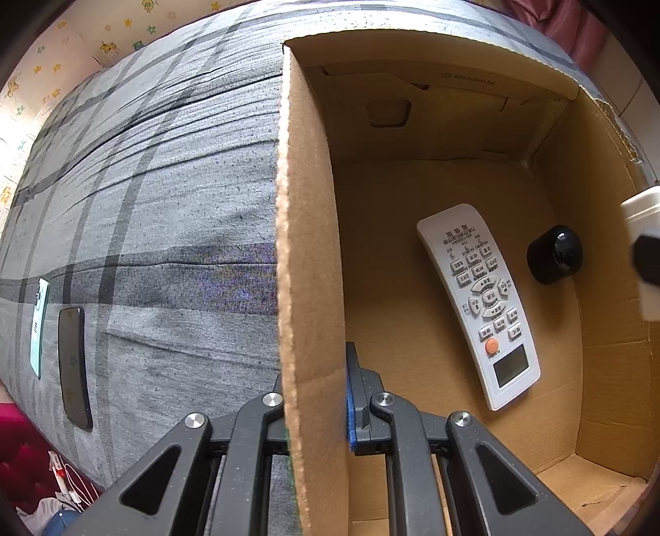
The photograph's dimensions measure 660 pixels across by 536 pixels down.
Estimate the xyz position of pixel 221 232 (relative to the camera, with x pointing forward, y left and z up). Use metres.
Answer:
(0.194, 0.085, 0.042)

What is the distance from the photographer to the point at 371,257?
0.170m

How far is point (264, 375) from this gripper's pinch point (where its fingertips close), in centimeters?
5.9

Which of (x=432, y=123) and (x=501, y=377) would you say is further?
(x=432, y=123)

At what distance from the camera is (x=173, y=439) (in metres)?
0.054

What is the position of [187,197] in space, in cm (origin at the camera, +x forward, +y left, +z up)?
(21.0, 13.3, 8.4)

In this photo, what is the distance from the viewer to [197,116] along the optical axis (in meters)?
0.248

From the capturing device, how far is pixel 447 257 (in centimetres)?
14.1

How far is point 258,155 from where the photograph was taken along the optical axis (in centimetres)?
21.0

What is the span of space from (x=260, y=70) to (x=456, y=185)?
12.26 inches

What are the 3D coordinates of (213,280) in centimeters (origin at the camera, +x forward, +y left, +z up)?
(18.4, 8.7, 0.3)

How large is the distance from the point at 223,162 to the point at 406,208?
17.7 centimetres

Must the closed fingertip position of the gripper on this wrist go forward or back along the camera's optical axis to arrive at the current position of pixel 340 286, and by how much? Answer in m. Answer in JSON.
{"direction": "back", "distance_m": 0.036}

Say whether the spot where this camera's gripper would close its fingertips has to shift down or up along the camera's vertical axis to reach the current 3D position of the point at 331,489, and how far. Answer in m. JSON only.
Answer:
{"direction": "down", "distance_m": 0.030}

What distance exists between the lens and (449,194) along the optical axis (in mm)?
174

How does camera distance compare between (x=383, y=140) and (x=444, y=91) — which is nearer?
(x=444, y=91)

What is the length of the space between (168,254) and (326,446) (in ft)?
0.684

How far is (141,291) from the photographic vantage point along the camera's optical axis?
0.627 feet

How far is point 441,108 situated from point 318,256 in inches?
5.97

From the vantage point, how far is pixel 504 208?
16.6cm

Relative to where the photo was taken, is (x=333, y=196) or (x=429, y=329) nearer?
(x=333, y=196)

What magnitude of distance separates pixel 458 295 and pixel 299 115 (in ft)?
0.415

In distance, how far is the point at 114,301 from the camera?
194 millimetres

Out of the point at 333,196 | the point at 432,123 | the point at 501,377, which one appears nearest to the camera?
the point at 333,196

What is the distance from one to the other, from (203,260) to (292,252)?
15.6cm

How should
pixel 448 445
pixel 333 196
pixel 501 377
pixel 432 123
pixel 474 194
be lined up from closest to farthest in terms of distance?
pixel 448 445 → pixel 333 196 → pixel 501 377 → pixel 432 123 → pixel 474 194

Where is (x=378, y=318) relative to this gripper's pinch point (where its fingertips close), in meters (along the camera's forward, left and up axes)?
(0.030, -0.035, 0.013)
